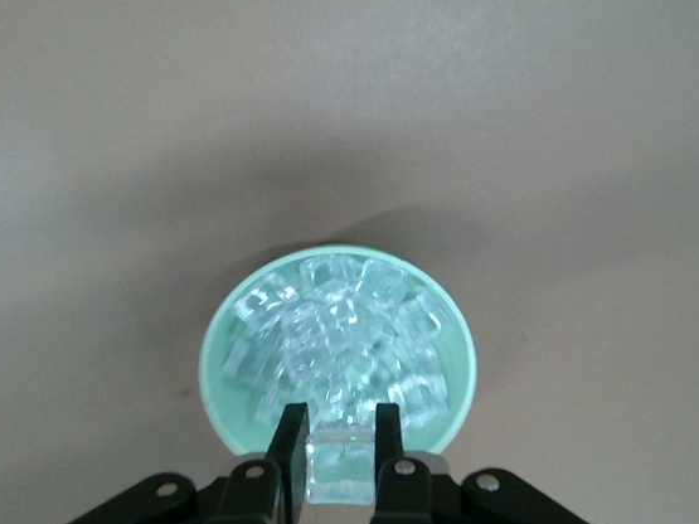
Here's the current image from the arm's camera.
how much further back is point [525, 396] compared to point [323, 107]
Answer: That's about 0.053 m.
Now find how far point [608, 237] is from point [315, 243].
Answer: Just about 0.169 m.
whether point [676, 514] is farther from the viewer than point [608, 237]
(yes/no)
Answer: Yes.
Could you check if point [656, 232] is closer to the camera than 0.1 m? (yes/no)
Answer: No.
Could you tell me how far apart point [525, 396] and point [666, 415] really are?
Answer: Somewhere around 0.098 m.
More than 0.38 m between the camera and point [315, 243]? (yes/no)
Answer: No.
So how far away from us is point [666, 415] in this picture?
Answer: That's 0.310 m.
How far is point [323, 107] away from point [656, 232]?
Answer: They're about 0.203 m apart.
